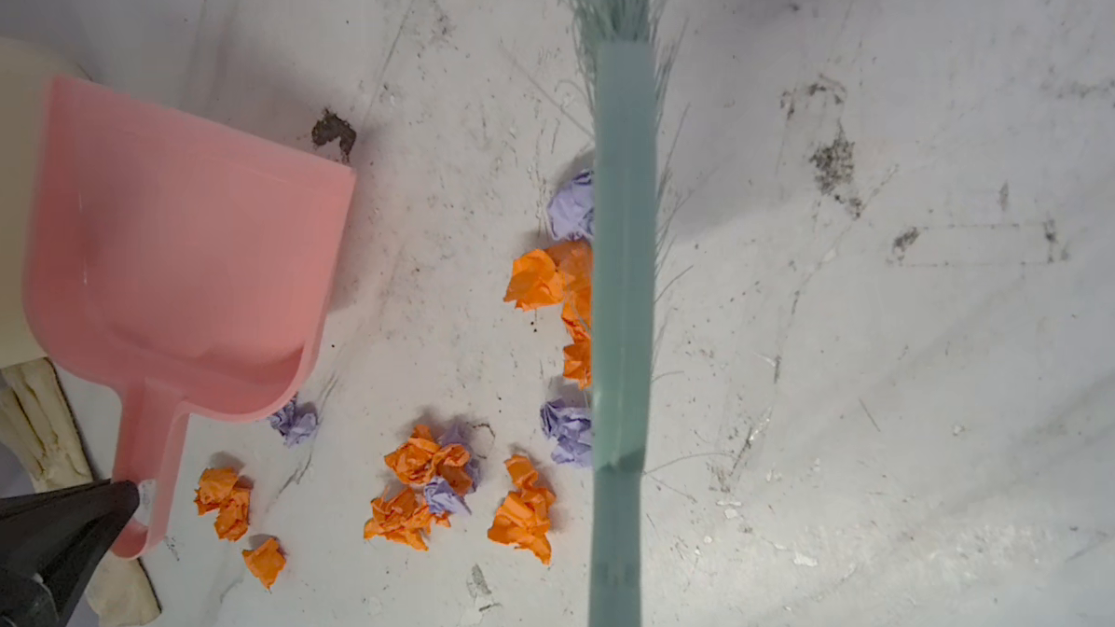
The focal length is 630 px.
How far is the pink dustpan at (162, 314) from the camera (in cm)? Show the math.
True span ≈ 17.0 cm
Endpoints: (127, 480), (205, 120)
Span in pixels = √((205 − 127)² + (480 − 120)²) = 368 px
Distance from the camera = focal length × true span ÷ span in pixels = 630 × 17.0 ÷ 368 = 29.1 cm
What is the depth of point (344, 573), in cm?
43.1
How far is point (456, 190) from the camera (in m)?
0.31
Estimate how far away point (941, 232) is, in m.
0.22
